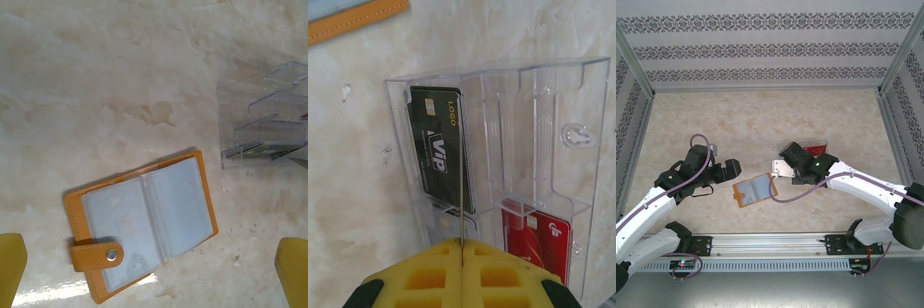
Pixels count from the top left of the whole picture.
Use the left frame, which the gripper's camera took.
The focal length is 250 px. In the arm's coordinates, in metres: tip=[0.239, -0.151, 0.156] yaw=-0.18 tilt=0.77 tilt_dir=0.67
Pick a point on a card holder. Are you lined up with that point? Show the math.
Card holder: pixel (141, 224)
Spot straight below the gripper: (60, 208)
Error right in the image ≈ 0.073 m
Error up in the image ≈ -0.018 m
Image right, in the arm's axes = (cos(yaw), sin(yaw)) = (cos(-0.18), sin(-0.18)) = (0.984, -0.179)
Image up, in the arm's axes = (-sin(yaw), cos(yaw)) = (0.179, 0.984)
Move = error right * image right + error up * image up = 0.073 * (0.984, -0.179) + (-0.018) * (0.179, 0.984) = (0.069, -0.031) m
Goal = tip + move = (0.239, -0.151) + (0.069, -0.031) = (0.308, -0.182) m
Length of the move = sqrt(0.069^2 + (-0.031)^2) = 0.076 m
Lined up (within 0.02 m)? 0.076 >= 0.02, so no
